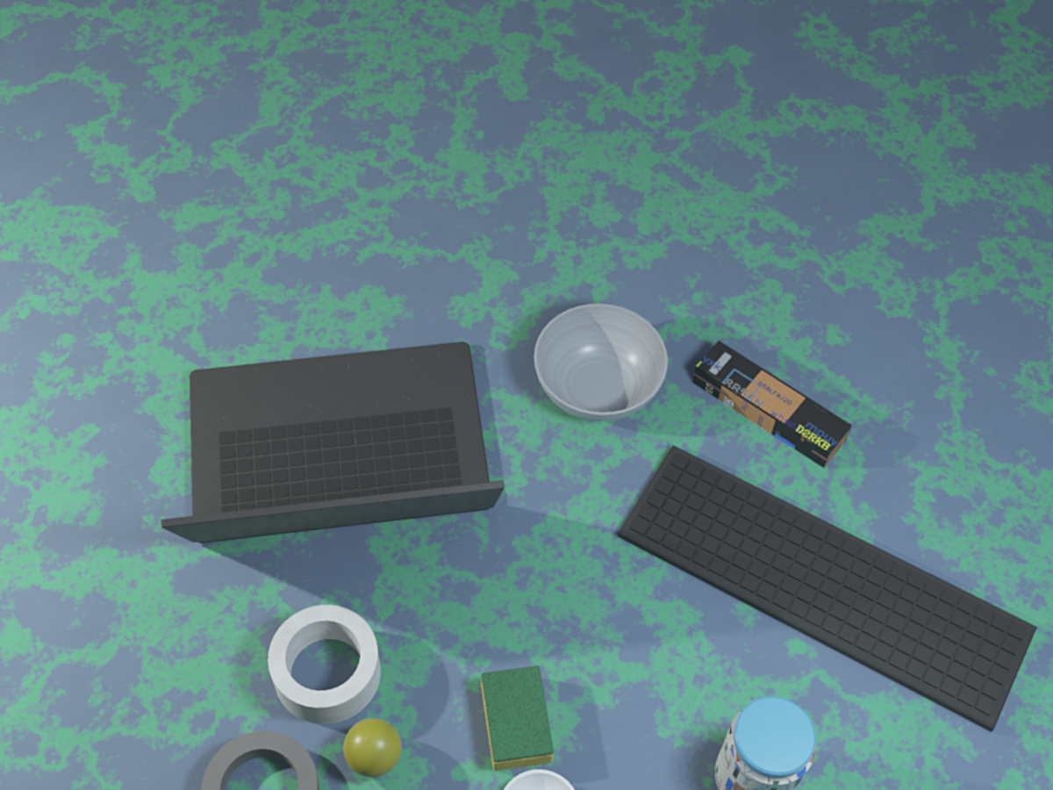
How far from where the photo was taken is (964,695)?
149.3cm

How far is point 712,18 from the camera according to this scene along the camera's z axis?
2.038 metres

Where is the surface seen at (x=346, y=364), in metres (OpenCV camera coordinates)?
(-0.211, -0.035, 1.701)

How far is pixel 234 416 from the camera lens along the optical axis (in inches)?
65.34

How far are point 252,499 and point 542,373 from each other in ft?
1.169

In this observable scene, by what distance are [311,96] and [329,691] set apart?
2.805ft

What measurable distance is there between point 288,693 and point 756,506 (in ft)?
1.787

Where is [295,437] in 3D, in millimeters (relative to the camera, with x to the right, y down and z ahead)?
(-261, 48, 1646)

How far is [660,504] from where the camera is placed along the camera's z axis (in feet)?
5.265

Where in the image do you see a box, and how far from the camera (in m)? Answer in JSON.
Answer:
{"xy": [771, 404], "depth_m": 1.653}

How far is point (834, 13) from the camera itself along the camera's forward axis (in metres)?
2.049

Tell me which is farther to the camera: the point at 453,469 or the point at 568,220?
the point at 568,220

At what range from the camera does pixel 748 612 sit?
1556 millimetres

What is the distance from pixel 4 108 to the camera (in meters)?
1.920

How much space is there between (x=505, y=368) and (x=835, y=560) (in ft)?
1.444

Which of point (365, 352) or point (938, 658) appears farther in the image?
point (365, 352)

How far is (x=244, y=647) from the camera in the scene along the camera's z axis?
4.996ft
